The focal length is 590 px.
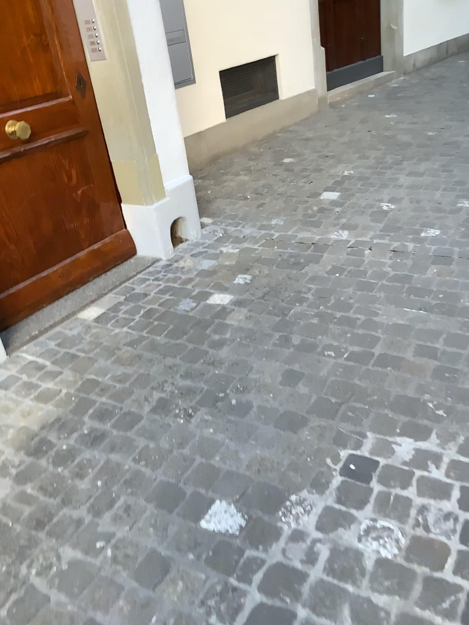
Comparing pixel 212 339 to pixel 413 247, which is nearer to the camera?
pixel 212 339

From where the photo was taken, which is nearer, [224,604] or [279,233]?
[224,604]

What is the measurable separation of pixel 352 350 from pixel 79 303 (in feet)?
4.44

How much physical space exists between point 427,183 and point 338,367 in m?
2.02

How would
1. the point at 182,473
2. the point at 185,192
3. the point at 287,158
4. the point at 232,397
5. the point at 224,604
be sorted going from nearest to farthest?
the point at 224,604, the point at 182,473, the point at 232,397, the point at 185,192, the point at 287,158

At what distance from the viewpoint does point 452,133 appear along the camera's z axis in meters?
4.59

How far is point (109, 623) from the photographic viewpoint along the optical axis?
1377mm

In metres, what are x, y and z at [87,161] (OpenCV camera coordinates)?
(-0.72, -0.75, 2.93)

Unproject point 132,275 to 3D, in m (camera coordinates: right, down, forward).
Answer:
(-0.53, -0.19, 3.06)

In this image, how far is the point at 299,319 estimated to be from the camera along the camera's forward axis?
2.47m

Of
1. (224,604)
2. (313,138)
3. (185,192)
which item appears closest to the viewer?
(224,604)

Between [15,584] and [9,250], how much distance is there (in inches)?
60.8

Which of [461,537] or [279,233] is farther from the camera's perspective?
[279,233]

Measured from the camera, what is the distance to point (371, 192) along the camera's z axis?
12.1 ft

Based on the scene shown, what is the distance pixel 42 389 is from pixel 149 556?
0.96 metres

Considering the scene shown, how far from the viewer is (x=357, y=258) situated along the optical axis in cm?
290

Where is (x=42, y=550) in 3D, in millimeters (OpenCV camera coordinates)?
(-514, 641, 1589)

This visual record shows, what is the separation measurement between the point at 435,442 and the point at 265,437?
51 cm

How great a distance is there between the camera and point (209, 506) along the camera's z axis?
5.40 feet

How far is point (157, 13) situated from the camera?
2.95 m

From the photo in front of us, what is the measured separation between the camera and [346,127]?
16.3ft

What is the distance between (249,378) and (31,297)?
1.20 meters

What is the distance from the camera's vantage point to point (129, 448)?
6.27ft
